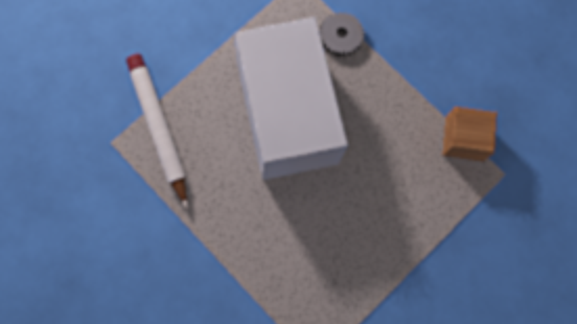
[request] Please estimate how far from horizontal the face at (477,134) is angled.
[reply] Around 0 deg.
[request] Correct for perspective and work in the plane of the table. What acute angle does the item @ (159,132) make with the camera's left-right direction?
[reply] Around 69 deg.
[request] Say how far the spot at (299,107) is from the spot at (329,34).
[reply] Around 11.1 cm.
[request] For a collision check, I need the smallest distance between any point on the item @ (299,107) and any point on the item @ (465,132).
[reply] Around 9.2 cm.
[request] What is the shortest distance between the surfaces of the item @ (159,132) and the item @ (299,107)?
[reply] Around 6.5 cm.
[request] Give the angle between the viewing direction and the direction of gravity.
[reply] Around 13 deg.
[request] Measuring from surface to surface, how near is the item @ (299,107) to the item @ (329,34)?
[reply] Around 1.0 cm.
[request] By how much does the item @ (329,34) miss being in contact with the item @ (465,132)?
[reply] Around 9.9 cm.
